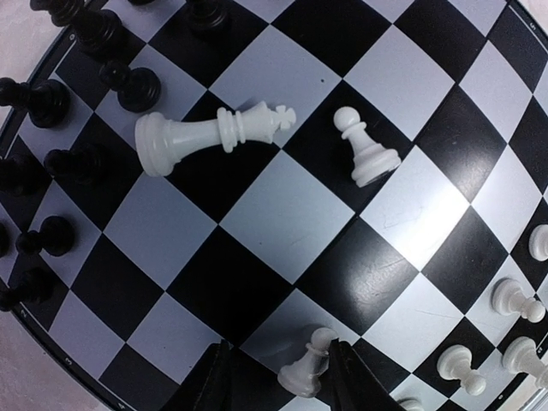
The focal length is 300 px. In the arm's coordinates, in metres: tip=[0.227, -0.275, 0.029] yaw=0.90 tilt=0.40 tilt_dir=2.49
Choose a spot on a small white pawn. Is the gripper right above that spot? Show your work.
Small white pawn: pixel (305, 373)
Spot straight below the gripper: (278, 347)
Offset right in the image ≈ 0.009 m
Offset up in the image ≈ -0.006 m
Image right, in the arm's axes = (cos(yaw), sin(yaw)) = (cos(0.90), sin(0.90)) = (0.622, 0.783)
Image up, in the arm's axes = (-sin(yaw), cos(yaw)) = (-0.783, 0.622)
Move = offset right * image right + offset up * image up = 0.009 * (0.622, 0.783) + (-0.006) * (-0.783, 0.622) = (0.010, 0.003) m
Goal = tip + move = (0.227, -0.275) + (0.010, 0.003) = (0.237, -0.272) m
Distance to move = sqrt(0.010^2 + 0.003^2) = 0.010 m
Lined up (within 0.02 m)? 0.010 < 0.02, so yes
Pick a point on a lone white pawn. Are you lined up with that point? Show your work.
Lone white pawn: pixel (366, 159)
Spot straight below the gripper: (278, 347)
Offset right in the image ≈ 0.027 m
Offset up in the image ≈ 0.065 m
Image right, in the arm's axes = (cos(yaw), sin(yaw)) = (cos(0.90), sin(0.90)) = (0.622, 0.783)
Image up, in the arm's axes = (-sin(yaw), cos(yaw)) = (-0.783, 0.622)
Move = offset right * image right + offset up * image up = 0.027 * (0.622, 0.783) + 0.065 * (-0.783, 0.622) = (-0.034, 0.062) m
Goal = tip + move = (0.227, -0.275) + (-0.034, 0.062) = (0.193, -0.213) m
Distance to move = sqrt((-0.034)^2 + 0.062^2) = 0.071 m
Lined up (within 0.02 m)? 0.071 >= 0.02, so no
